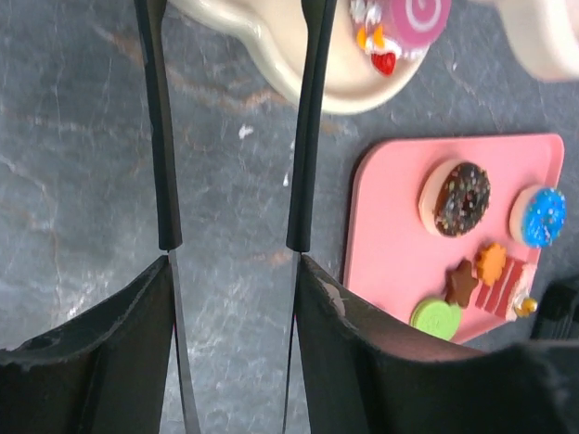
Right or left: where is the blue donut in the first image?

Right

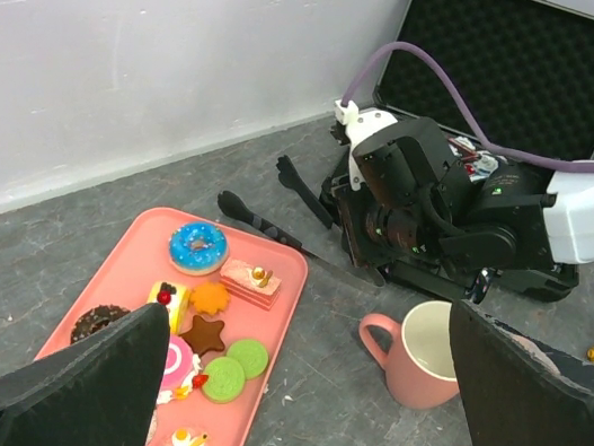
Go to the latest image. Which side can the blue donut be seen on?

Left

